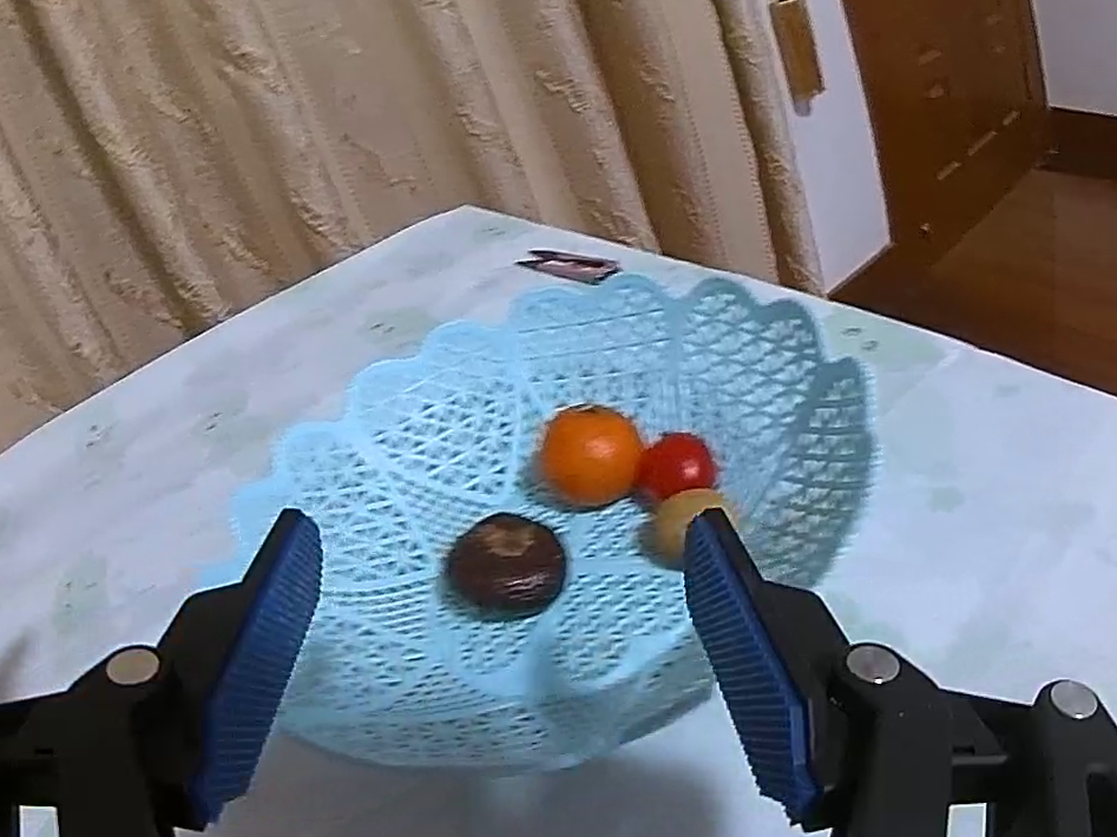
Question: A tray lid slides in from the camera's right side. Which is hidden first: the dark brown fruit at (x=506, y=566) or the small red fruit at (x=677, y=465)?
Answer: the small red fruit

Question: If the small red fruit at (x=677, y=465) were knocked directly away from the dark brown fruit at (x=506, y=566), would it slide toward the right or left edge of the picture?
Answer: right

